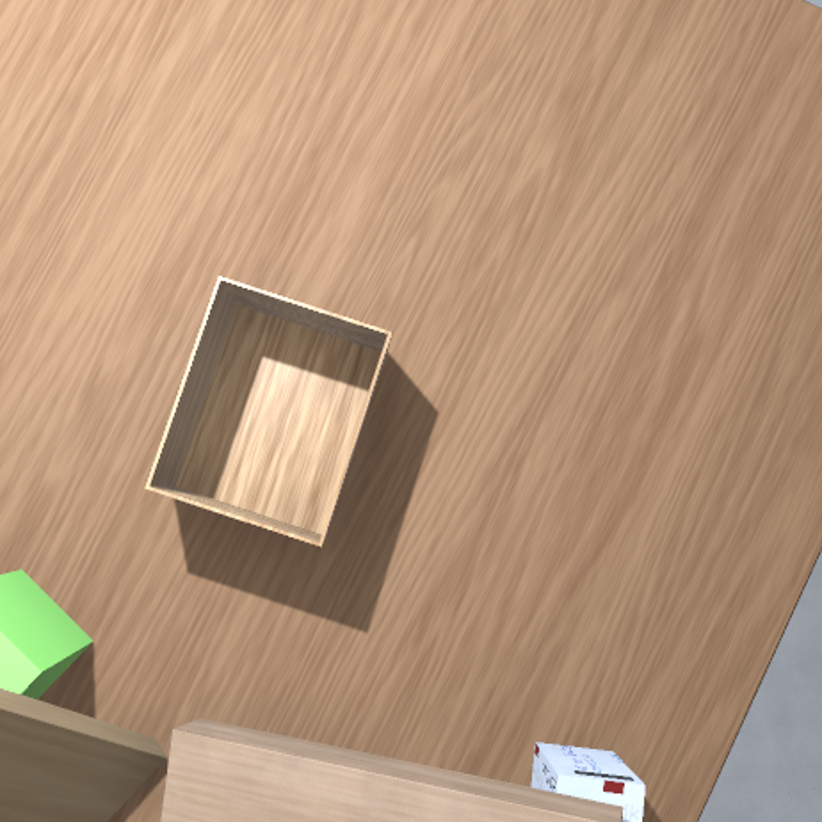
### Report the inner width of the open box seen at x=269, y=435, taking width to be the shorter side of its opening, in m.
0.094

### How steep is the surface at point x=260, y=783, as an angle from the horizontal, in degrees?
18

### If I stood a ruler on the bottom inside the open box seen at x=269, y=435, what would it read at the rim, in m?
0.074

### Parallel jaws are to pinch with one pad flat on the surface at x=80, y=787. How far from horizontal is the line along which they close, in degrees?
34

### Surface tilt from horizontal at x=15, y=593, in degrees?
90

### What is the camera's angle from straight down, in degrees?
5

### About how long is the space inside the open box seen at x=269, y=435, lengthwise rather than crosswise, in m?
0.116

